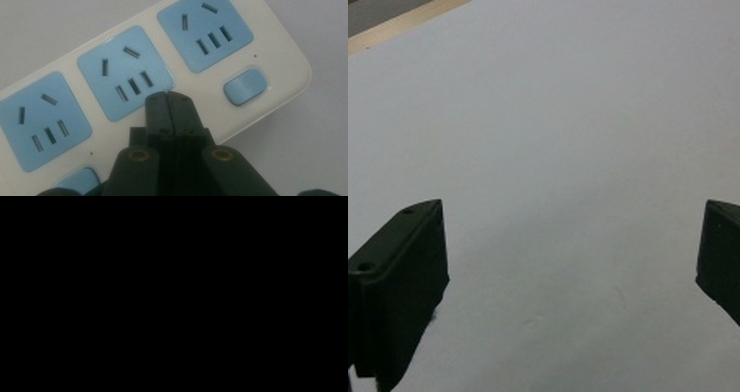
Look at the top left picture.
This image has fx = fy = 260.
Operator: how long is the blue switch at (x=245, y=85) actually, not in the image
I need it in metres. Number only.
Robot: 0.019
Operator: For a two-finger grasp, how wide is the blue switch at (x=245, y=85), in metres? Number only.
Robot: 0.011
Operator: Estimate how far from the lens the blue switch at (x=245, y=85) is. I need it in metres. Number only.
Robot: 0.111
